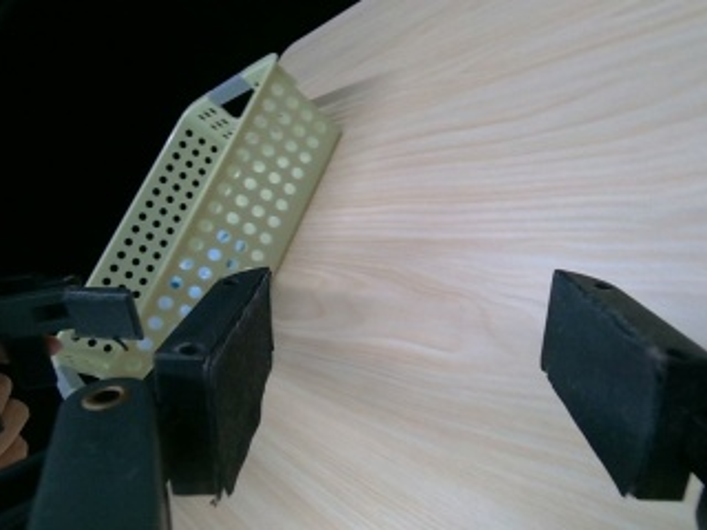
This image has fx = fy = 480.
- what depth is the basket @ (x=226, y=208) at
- I'd say 0.349 m.
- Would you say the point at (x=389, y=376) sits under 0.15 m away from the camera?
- no
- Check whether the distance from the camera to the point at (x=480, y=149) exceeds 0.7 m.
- no
